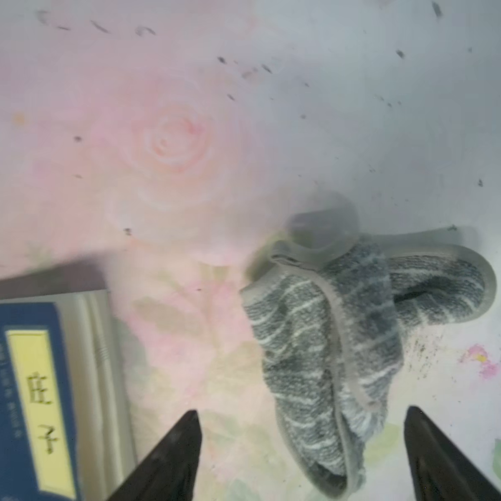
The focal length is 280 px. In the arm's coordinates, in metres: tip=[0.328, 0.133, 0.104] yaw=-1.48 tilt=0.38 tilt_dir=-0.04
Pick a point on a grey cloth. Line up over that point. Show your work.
Grey cloth: at (334, 308)
Spot straight below the gripper: (292, 332)
Gap right in the picture ≈ 0.021 m
Gap up in the picture ≈ 0.020 m
Picture right, in the arm's axes = (cos(yaw), sin(yaw)) = (cos(-1.48), sin(-1.48)) = (0.091, -0.996)
Picture up, in the arm's axes = (-sin(yaw), cos(yaw)) = (0.996, 0.091)
Move = gap right × picture right + gap up × picture up = 0.021 × (0.091, -0.996) + 0.020 × (0.996, 0.091) = (0.022, -0.019) m
Target = tip + move = (0.328, 0.133) + (0.022, -0.019) = (0.350, 0.114) m
Distance to move = √(0.022² + (-0.019)²) = 0.029 m
Lined up before moving (within 0.02 m)? 0.029 ≥ 0.02, so no
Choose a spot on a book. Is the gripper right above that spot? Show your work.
Book: at (11, 418)
Spot straight below the gripper: (292, 332)
Gap right in the picture ≈ -0.163 m
Gap up in the picture ≈ -0.043 m
Picture right, in the arm's axes = (cos(yaw), sin(yaw)) = (cos(-1.48), sin(-1.48)) = (0.091, -0.996)
Picture up, in the arm's axes = (-sin(yaw), cos(yaw)) = (0.996, 0.091)
Move = gap right × picture right + gap up × picture up = -0.163 × (0.091, -0.996) + (-0.043) × (0.996, 0.091) = (-0.058, 0.158) m
Target = tip + move = (0.328, 0.133) + (-0.058, 0.158) = (0.270, 0.291) m
Distance to move = √((-0.058)² + 0.158²) = 0.168 m
Lined up (within 0.02 m)? 0.168 ≥ 0.02, so no
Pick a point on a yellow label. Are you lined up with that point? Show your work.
Yellow label: at (28, 341)
Spot straight below the gripper: (292, 332)
Gap right in the picture ≈ -0.145 m
Gap up in the picture ≈ 0.001 m
Picture right, in the arm's axes = (cos(yaw), sin(yaw)) = (cos(-1.48), sin(-1.48)) = (0.091, -0.996)
Picture up, in the arm's axes = (-sin(yaw), cos(yaw)) = (0.996, 0.091)
Move = gap right × picture right + gap up × picture up = -0.145 × (0.091, -0.996) + 0.001 × (0.996, 0.091) = (-0.012, 0.145) m
Target = tip + move = (0.328, 0.133) + (-0.012, 0.145) = (0.316, 0.278) m
Distance to move = √((-0.012)² + 0.145²) = 0.145 m
Lined up (within 0.02 m)? 0.145 ≥ 0.02, so no
